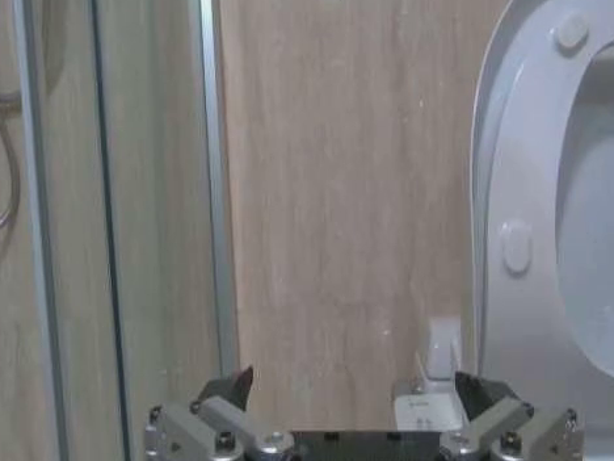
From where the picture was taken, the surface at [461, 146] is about 32.1 in away.
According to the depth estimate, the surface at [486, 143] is 21.5 in from the camera.
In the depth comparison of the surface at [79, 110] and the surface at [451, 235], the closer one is the surface at [79, 110].
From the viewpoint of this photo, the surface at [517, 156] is 20.9 in away.
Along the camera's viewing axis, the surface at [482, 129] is 21.7 in out.
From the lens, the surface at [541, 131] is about 21.1 in away.
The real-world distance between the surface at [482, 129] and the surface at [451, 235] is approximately 11.6 in.
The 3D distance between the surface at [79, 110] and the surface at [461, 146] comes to 25.4 in.
